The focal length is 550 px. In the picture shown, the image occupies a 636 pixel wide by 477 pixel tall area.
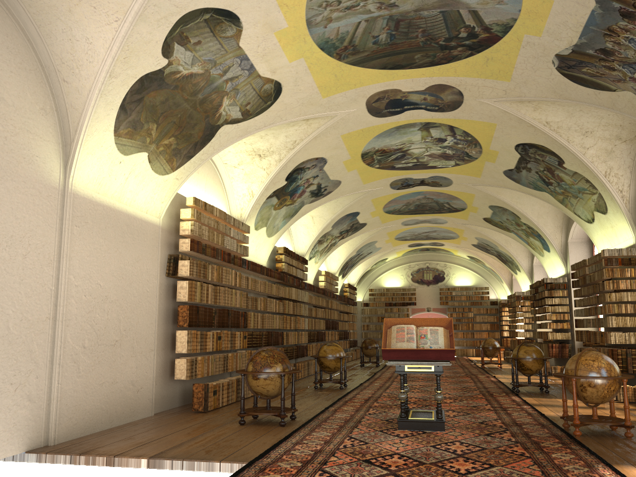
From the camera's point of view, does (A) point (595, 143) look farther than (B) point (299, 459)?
Yes

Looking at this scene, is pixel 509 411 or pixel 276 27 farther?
pixel 509 411

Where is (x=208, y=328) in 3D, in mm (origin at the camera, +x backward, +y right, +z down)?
(-14752, -2920, 2126)

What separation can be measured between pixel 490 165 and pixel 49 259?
46.0 ft

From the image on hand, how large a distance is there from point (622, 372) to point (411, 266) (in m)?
27.0

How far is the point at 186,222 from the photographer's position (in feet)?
41.0

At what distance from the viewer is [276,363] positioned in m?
10.4

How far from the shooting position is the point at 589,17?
9.12 m

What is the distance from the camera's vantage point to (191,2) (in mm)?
8482

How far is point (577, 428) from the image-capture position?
29.9 ft

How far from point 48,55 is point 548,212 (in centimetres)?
1851

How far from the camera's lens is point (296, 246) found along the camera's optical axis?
79.3 ft

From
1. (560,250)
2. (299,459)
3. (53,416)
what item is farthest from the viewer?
(560,250)

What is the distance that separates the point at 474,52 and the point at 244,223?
770 centimetres

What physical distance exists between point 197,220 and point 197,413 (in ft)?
14.1

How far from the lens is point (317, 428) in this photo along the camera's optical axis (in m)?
9.75

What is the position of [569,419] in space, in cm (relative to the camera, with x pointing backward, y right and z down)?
(-942, 430, 291)

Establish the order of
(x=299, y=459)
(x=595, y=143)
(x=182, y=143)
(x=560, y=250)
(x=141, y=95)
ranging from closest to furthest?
1. (x=299, y=459)
2. (x=141, y=95)
3. (x=182, y=143)
4. (x=595, y=143)
5. (x=560, y=250)

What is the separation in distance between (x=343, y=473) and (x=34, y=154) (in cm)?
647

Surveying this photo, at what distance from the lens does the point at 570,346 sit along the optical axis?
21.3 m

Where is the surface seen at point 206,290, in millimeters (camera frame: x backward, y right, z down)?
(-13113, -2655, 973)

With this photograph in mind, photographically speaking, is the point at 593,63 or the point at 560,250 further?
the point at 560,250

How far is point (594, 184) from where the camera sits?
1491 cm
